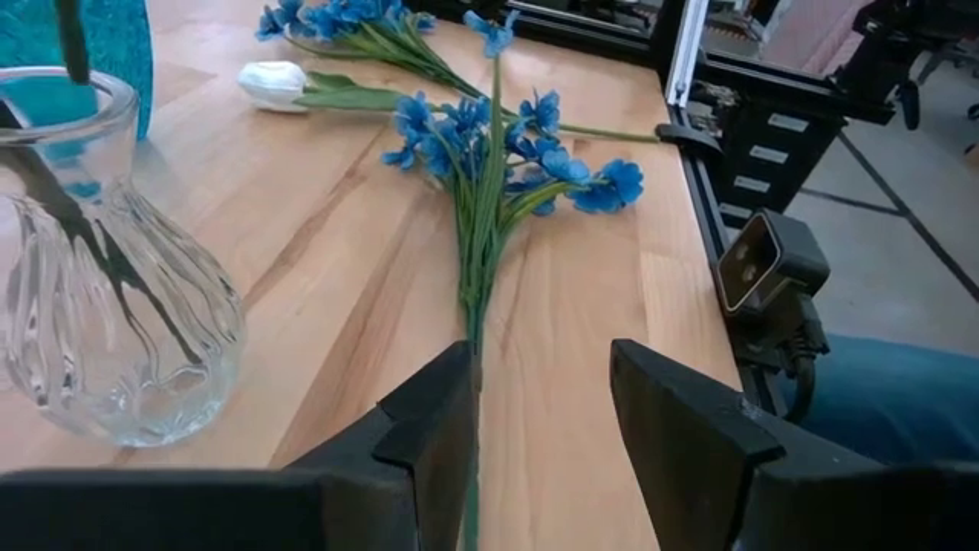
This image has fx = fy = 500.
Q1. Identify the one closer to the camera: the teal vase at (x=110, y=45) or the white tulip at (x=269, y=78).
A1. The teal vase is closer.

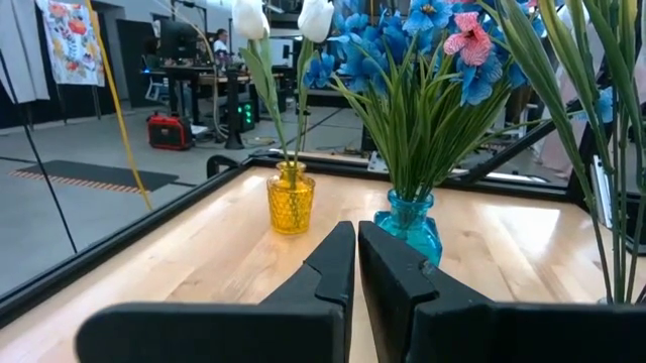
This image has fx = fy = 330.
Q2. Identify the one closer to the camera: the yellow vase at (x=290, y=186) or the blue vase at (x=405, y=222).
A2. The blue vase is closer.

